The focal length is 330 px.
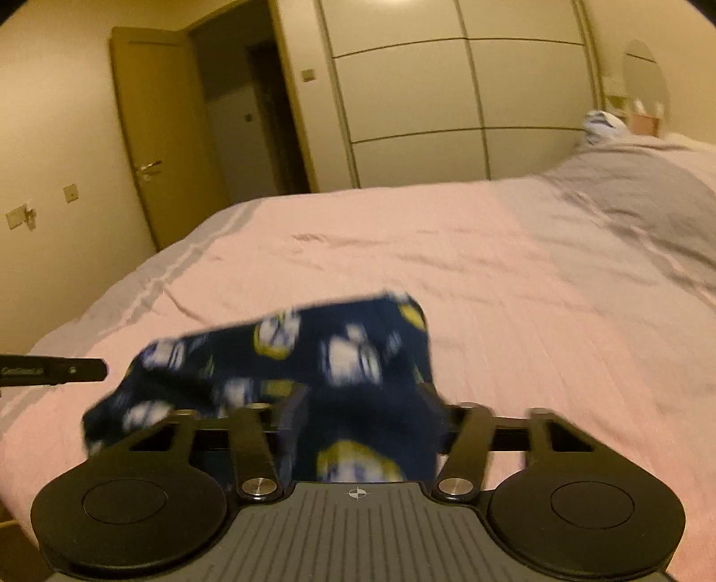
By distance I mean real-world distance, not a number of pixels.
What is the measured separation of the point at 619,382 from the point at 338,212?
89.0 centimetres

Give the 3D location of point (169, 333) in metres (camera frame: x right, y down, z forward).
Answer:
(-0.361, 0.046, 0.553)

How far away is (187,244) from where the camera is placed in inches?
41.04

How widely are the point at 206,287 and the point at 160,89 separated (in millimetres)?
1825

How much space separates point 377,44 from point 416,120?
22.86 inches

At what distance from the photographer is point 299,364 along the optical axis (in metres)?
0.27

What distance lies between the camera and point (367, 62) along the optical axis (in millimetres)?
1670

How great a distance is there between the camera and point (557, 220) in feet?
2.17

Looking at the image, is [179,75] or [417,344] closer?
[417,344]

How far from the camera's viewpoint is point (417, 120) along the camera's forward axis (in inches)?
71.64

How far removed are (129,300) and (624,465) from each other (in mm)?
968

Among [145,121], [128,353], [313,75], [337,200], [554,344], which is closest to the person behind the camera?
[554,344]

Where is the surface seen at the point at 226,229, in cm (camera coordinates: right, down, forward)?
(-47.3, -28.2, 108.5)

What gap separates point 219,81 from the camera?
2.52m

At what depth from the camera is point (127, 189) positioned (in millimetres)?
1539

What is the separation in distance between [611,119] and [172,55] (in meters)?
2.75

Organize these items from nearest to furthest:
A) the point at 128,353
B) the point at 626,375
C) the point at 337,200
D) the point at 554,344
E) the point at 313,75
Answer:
the point at 626,375, the point at 554,344, the point at 128,353, the point at 337,200, the point at 313,75

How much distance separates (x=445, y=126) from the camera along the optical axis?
5.926 feet

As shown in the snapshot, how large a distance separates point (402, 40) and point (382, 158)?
0.83m

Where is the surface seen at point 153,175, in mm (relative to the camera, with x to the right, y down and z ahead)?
(-1261, -813, 1617)

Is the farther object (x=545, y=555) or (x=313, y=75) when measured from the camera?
(x=313, y=75)

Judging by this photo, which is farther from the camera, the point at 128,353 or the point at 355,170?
the point at 355,170

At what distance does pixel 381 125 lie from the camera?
187.7 centimetres
